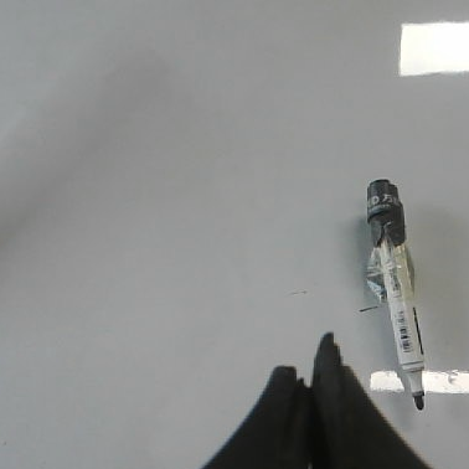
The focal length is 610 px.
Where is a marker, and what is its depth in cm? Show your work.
Pixel: (384, 207)
Opposite edges: (379, 180), (412, 395)
Apparent size = sqrt((412 - 379)^2 + (395 - 180)^2) = 218 px
True size: about 12.8 cm
Depth = focal length * true size / apparent size = 610 * 12.8 / 218 = 35.8 cm
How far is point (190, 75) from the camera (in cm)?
41.4
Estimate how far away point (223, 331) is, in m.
0.374
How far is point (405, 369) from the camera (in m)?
0.351
